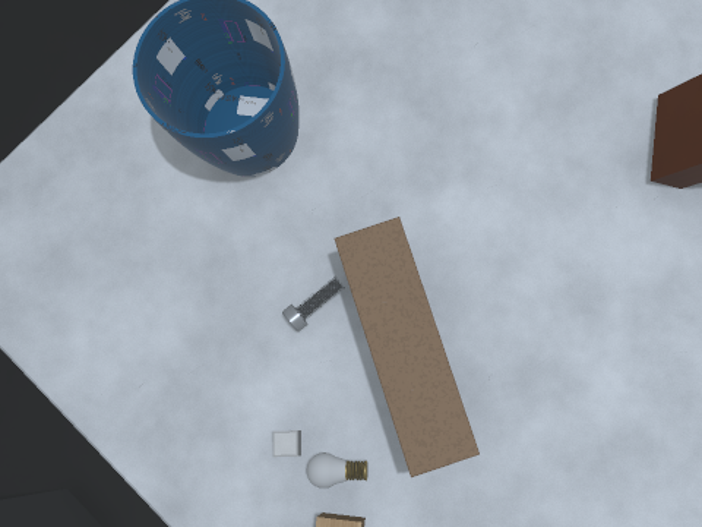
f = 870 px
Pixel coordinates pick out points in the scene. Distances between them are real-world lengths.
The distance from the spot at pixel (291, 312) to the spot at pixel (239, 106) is 0.164 meters.
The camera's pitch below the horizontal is 78°.
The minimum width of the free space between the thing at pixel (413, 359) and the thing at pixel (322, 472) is 0.028 meters.
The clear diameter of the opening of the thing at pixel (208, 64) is 0.089 meters.
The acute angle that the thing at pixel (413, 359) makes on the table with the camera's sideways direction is 72°.
